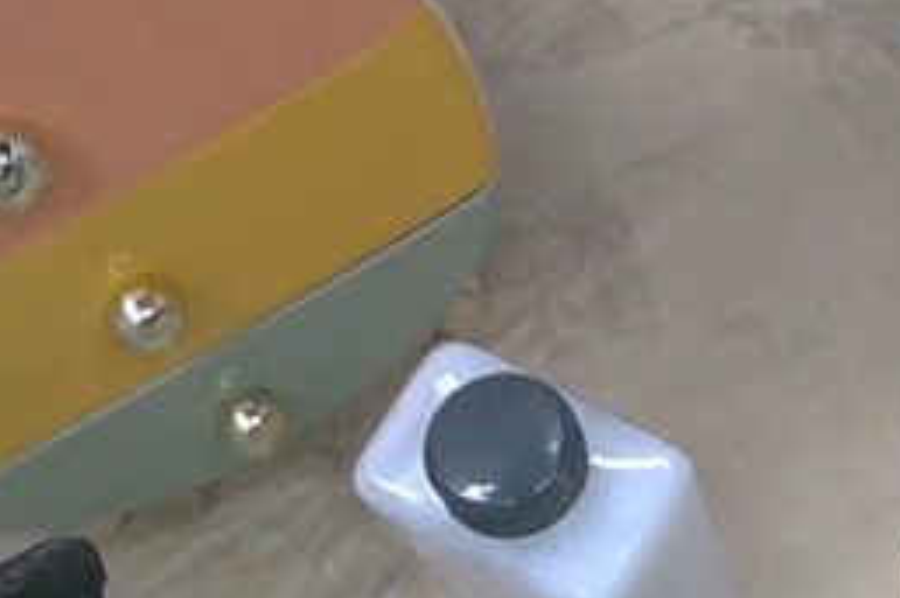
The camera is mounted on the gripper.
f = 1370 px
Edge to edge, the black cap at column 506, row 449 spans 0.035 m.
The photo places the black cap at column 506, row 449 at a depth of 0.298 m.
